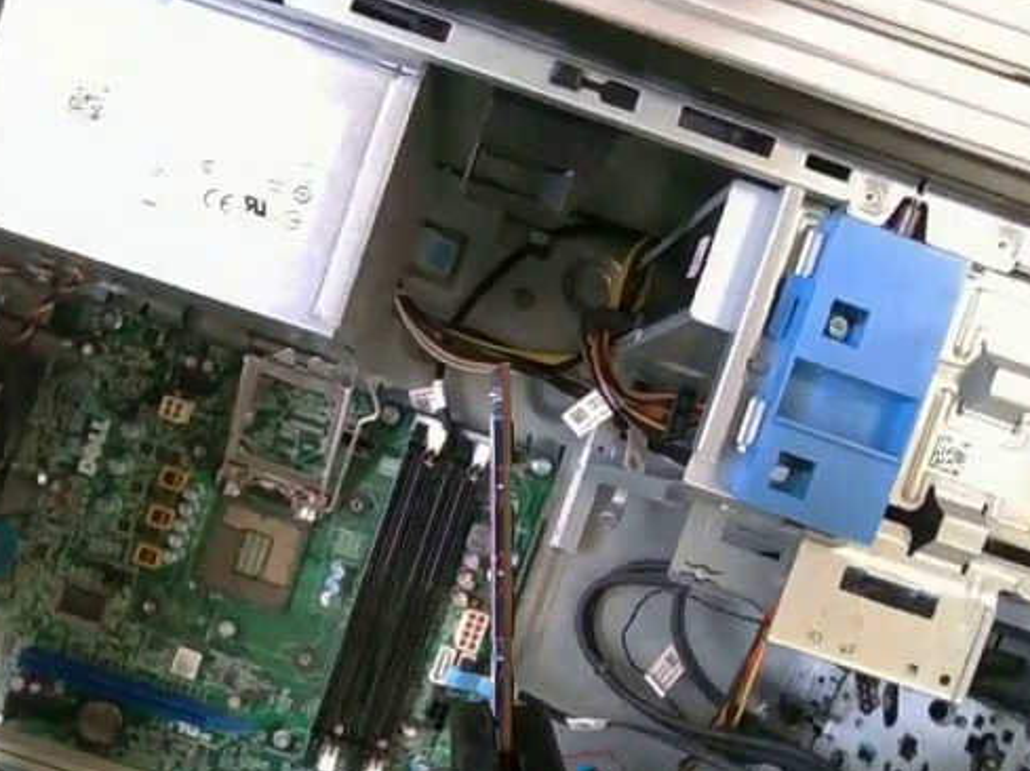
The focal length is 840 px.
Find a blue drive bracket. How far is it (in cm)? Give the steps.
Location: (856, 378)
Edges: (789, 517), (892, 234)
Size in the image = sqrt((892 - 789)^2 + (517 - 234)^2) = 301 px
True size: about 8.1 cm
Depth = focal length * true size / size in the image = 840 * 8.1 / 301 = 22.6 cm
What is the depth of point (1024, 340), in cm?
23.4
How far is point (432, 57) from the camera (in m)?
0.223
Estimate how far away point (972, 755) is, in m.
0.280
